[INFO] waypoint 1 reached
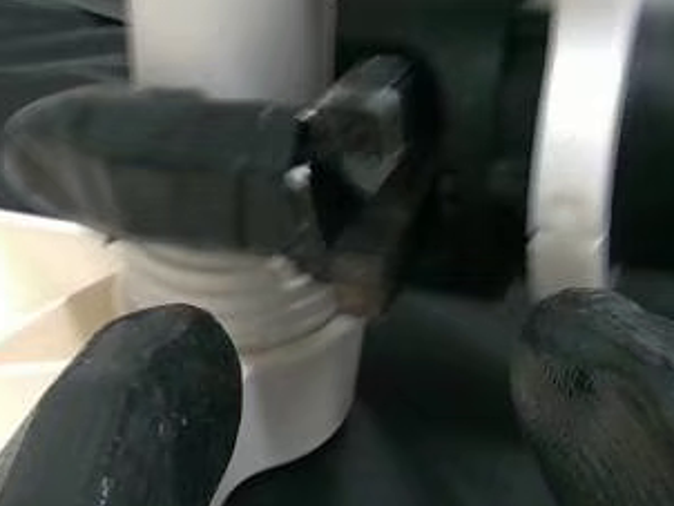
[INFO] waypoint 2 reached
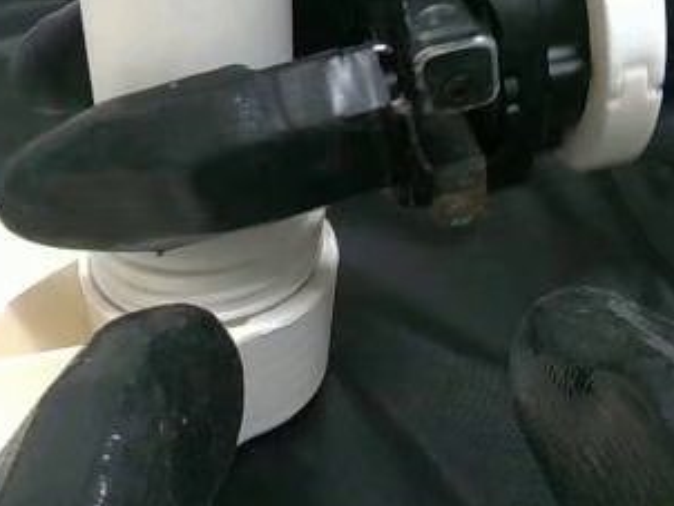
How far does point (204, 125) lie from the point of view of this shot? 13 cm
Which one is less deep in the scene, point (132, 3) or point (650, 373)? Point (650, 373)
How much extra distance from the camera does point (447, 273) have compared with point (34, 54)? 6 cm
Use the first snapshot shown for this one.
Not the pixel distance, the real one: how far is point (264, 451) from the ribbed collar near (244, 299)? 4 cm
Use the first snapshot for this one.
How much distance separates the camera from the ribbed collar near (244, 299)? 16 cm
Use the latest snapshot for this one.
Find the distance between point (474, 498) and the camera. 18 cm
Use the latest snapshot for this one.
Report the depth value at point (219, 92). 13 cm
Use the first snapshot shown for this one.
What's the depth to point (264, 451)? 18 cm
